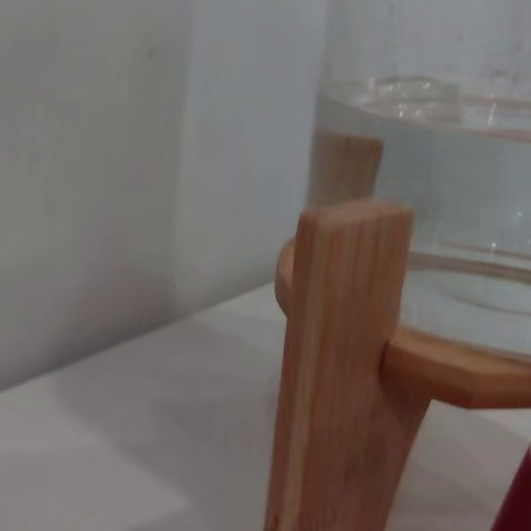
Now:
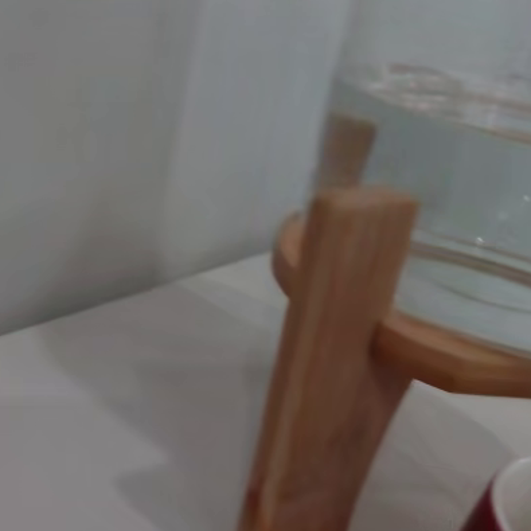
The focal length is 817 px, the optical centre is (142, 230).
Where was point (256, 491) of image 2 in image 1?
out of view
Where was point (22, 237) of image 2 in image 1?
[23, 282]
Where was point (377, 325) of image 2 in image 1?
[384, 345]
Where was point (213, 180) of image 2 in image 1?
[218, 208]
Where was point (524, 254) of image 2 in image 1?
out of view
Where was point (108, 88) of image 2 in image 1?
[98, 123]
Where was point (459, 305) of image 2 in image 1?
[469, 316]
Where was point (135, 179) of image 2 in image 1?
[136, 213]
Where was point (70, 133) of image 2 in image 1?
[64, 173]
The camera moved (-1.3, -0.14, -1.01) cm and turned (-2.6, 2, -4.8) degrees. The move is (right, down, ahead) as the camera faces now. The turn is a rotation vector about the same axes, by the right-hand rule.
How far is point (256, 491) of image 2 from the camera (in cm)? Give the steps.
Same point in image 1: out of view, so can't triangulate
Depth by eye ≈ 26.3 cm
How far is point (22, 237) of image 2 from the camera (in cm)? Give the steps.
Same point in image 1: (23, 282)
Lens distortion: small
Without the rotation = (23, 282) rotated by (2.6, -2, 4.8) degrees = (-8, 234)
Disparity in x = -8 - 22 = -30 px
Pixels from centre = -8 - 142 = -150 px
Depth = (focal length × move right - pixels from centre × move ahead) / disparity = (817 × (-1.3) - (-150) × (-1.01)) / (-30) = (-1062.1 - 151.5) / (-30) = -1213.6 / (-30) = 40.5 cm
